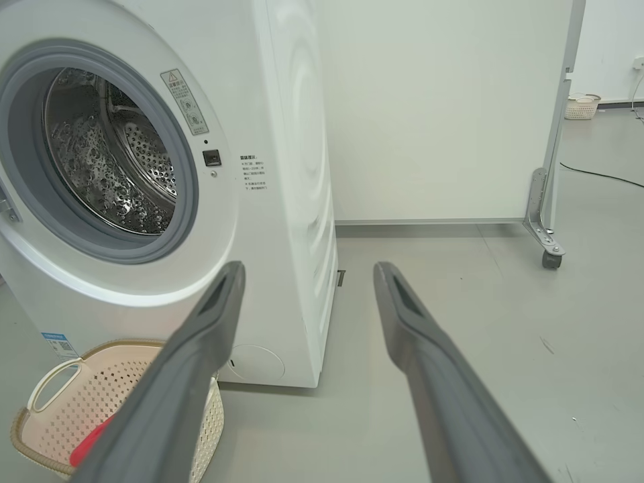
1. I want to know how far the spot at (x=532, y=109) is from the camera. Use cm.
About 92.7 cm
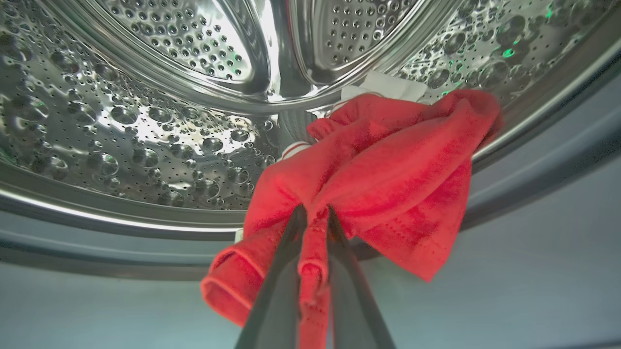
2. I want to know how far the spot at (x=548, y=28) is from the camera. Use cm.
About 20.5 cm
